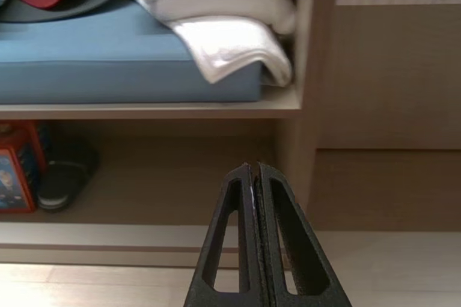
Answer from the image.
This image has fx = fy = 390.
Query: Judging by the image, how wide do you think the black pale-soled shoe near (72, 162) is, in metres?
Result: The black pale-soled shoe near (72, 162): about 0.106 m.
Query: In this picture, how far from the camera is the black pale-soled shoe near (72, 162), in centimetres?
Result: Depth: 107.2 cm.
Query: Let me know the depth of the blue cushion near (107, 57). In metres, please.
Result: Maybe 0.676 m.
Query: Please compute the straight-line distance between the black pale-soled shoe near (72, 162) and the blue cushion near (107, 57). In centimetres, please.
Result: Around 47.3 cm.
